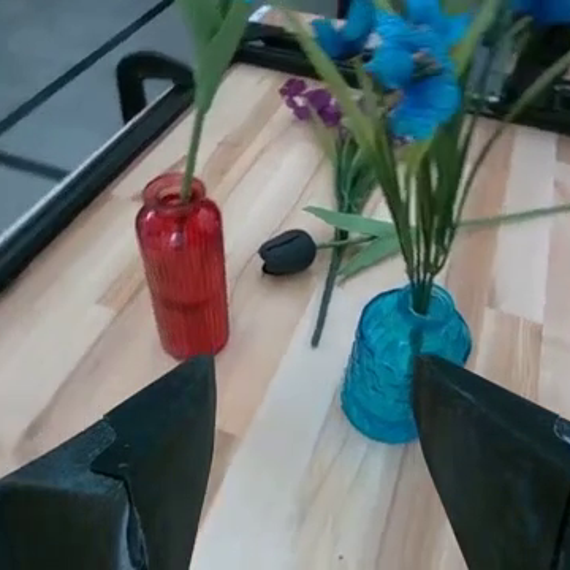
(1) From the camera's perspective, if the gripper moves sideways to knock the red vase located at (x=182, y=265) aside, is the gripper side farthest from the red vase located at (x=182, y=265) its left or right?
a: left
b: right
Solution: b: right
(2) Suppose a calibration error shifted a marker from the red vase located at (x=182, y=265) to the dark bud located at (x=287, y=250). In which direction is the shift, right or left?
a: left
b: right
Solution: b: right
